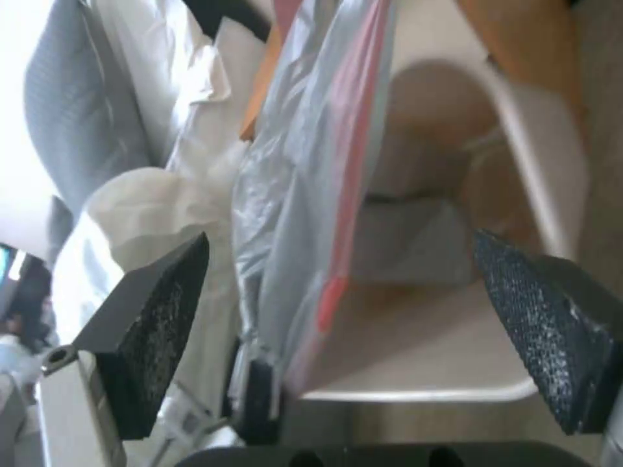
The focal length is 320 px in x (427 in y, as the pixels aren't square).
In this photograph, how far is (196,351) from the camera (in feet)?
1.360

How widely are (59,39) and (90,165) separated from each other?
0.201 meters

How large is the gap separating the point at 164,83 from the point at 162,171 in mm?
252

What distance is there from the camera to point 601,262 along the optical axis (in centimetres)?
45.4

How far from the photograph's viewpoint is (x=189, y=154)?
61.8 centimetres

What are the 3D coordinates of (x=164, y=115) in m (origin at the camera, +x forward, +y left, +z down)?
(0.710, 0.332, -0.202)

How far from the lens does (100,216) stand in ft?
1.309

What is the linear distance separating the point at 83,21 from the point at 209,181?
342 mm

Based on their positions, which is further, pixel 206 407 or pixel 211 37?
pixel 211 37

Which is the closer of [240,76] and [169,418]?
[169,418]

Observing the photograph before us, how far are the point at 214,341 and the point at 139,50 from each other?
1.714 feet

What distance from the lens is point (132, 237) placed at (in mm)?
424

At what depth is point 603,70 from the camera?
53.5 cm

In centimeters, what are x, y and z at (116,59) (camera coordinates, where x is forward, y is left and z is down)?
(66.4, 41.4, -27.9)

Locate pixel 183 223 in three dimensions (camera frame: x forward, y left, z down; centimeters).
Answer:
(49.1, 19.8, -1.2)

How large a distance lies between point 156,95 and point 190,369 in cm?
50.5

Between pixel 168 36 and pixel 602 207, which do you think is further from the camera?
pixel 168 36

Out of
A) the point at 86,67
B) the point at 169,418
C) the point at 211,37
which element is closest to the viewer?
the point at 169,418

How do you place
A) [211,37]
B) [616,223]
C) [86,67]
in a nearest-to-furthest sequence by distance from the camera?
1. [616,223]
2. [86,67]
3. [211,37]

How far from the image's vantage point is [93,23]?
62.9 cm

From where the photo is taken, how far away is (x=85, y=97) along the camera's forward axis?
605 millimetres

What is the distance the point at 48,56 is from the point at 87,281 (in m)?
0.454

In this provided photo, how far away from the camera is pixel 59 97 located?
2.038ft
